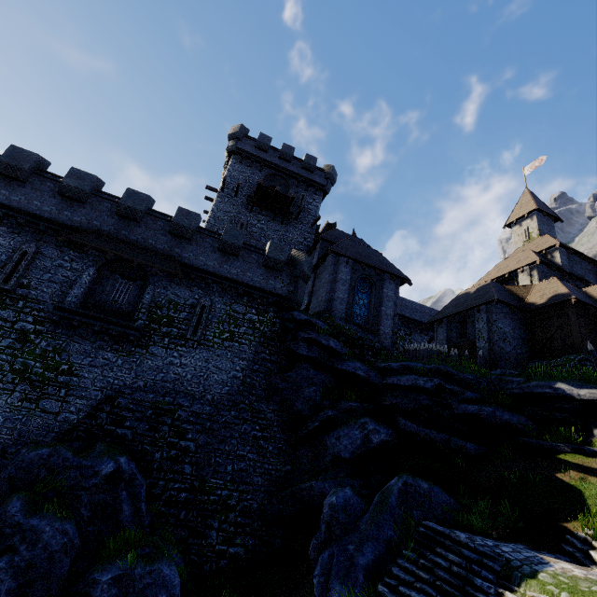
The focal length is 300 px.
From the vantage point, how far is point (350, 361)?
17688mm

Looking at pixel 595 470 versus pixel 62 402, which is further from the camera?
pixel 62 402

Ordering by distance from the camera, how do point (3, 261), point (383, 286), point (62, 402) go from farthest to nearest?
1. point (383, 286)
2. point (3, 261)
3. point (62, 402)

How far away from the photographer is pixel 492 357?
68.2 ft

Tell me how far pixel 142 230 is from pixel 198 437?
12.0m

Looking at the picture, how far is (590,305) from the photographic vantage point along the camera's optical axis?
1980 centimetres

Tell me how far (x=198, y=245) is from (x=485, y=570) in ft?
61.2

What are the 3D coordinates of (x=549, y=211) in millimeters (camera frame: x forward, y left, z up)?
(35656, -30029, 10418)

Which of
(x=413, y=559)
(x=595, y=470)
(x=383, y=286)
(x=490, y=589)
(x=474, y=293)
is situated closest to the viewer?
(x=490, y=589)

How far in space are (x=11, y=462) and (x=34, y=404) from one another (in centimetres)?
292

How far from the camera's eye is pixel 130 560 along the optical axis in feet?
33.3

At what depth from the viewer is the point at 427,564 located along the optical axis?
8203 millimetres

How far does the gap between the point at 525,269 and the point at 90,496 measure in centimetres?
3388

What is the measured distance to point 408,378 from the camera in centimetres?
1569

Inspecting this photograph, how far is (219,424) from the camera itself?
15.7 m

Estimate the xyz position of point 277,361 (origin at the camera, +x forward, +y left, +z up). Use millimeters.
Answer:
(18203, 1280, -3840)

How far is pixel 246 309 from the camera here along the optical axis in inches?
735

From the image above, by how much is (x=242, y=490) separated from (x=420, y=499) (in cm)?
841

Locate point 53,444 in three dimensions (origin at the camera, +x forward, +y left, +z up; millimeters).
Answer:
(12016, 9857, -5876)

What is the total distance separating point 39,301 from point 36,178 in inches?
282

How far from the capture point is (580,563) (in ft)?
28.1

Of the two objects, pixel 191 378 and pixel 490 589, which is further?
pixel 191 378
